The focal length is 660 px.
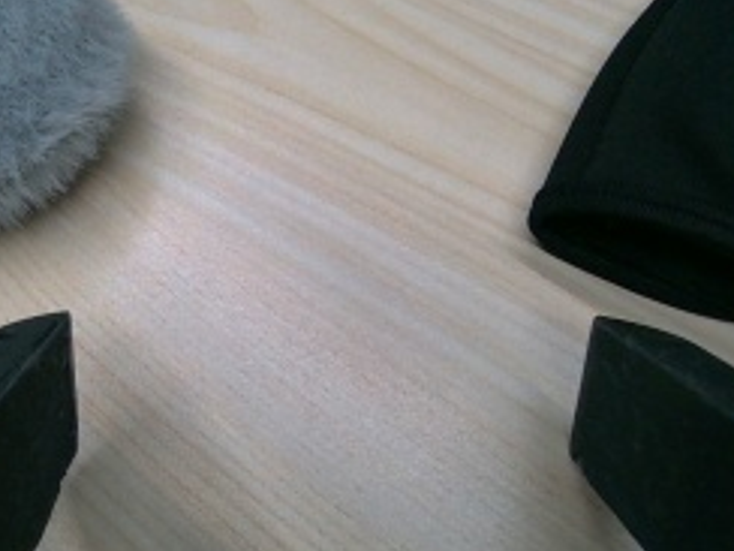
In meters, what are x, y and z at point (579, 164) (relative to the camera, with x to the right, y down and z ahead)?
(0.037, -0.020, 0.124)

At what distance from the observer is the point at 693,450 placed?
71mm

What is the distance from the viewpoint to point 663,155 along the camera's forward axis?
121 millimetres

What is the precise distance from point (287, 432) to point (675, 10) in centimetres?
11.6

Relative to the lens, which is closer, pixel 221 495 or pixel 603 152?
pixel 221 495

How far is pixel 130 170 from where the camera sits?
13.0 cm

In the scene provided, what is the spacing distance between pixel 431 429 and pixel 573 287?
0.038 metres

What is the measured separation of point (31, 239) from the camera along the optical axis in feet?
0.390

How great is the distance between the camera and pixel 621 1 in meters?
0.170

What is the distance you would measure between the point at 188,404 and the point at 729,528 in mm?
74

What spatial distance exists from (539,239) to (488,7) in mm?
69

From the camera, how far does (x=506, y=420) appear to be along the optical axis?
0.110 meters

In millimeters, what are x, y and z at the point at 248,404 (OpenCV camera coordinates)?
(-20, 21, 106)

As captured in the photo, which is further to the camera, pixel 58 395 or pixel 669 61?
pixel 669 61

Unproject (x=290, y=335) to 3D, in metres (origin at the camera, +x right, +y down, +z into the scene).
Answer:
(-0.014, 0.011, 0.114)

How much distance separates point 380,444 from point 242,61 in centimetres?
9.3

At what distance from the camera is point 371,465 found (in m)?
0.103

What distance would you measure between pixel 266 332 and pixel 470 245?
0.138 feet

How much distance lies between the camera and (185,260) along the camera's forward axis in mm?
120

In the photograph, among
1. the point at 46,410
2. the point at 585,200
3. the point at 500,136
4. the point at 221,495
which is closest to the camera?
the point at 46,410

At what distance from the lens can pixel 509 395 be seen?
112mm

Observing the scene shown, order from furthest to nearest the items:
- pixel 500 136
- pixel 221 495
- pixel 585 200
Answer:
1. pixel 500 136
2. pixel 585 200
3. pixel 221 495

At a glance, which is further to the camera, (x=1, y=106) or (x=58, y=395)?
(x=1, y=106)
